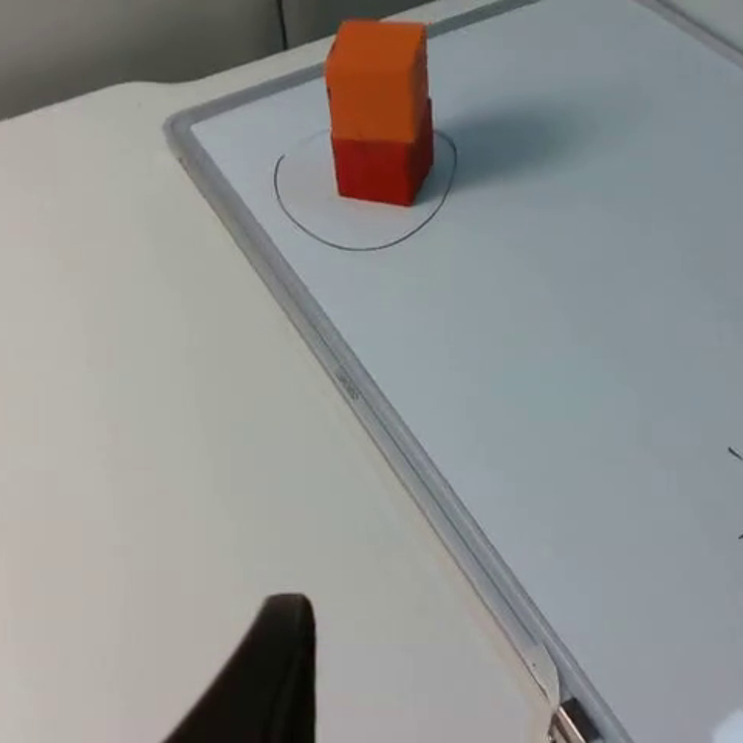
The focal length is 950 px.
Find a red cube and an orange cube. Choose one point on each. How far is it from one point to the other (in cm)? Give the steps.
Red cube: at (380, 167), depth ≈ 58.6 cm
Orange cube: at (380, 78), depth ≈ 53.5 cm
Gap in the image plane ≈ 3.8 cm
Depth gap = 58.6 − 53.5 = 5.1 cm
Distance = √(gap in the image plane² + depth gap²) = √(3.8² + 5.1²) = 6.4 cm
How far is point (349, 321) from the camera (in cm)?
54.6
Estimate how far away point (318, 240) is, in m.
0.59
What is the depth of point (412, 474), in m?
0.47
